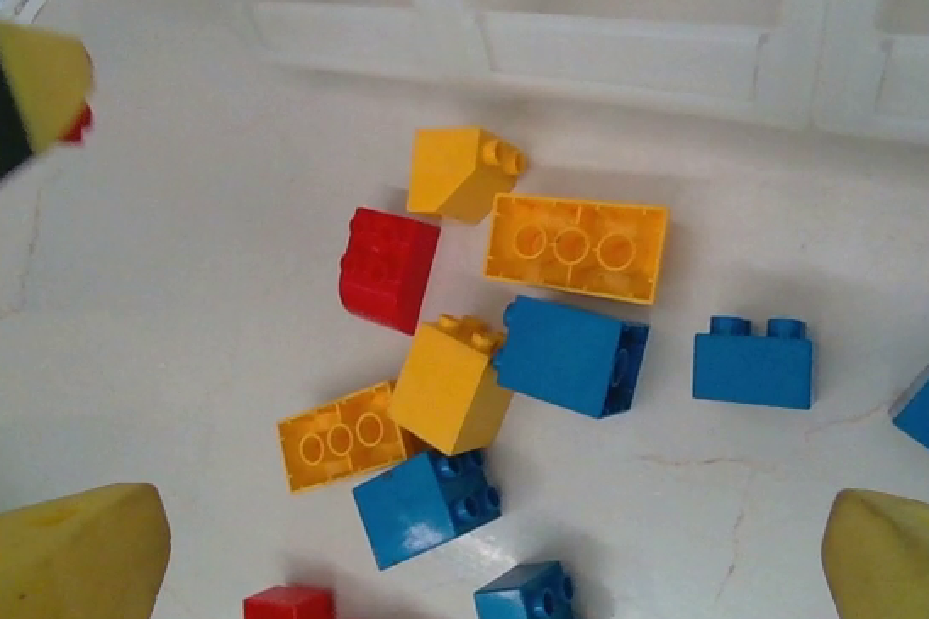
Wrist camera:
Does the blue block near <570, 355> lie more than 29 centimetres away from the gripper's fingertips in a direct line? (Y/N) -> N
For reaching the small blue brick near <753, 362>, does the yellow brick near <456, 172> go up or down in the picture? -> down
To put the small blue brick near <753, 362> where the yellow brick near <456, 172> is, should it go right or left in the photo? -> left
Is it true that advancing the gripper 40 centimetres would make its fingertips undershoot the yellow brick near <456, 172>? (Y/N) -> N
